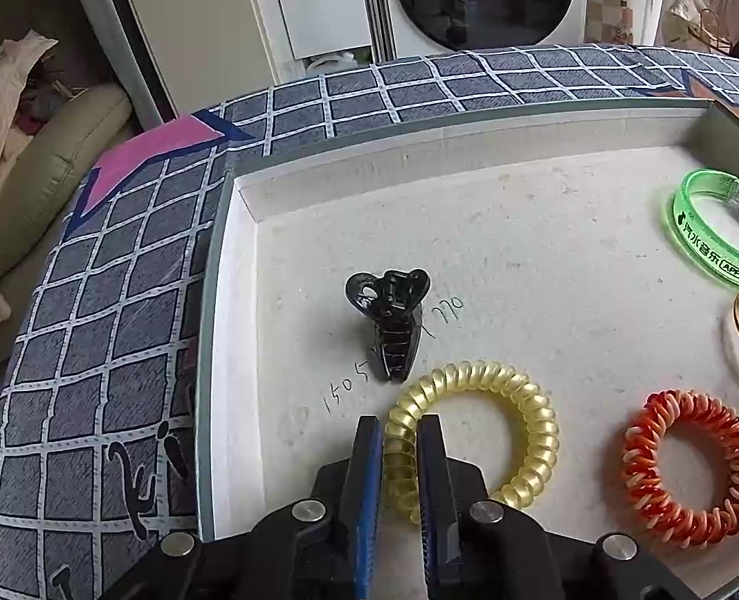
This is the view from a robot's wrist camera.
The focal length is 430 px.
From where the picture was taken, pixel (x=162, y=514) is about 130 mm away.
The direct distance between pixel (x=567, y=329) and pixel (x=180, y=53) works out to 952 mm.
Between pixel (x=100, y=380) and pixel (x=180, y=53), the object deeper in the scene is pixel (x=180, y=53).
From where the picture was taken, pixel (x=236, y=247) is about 178 mm away.
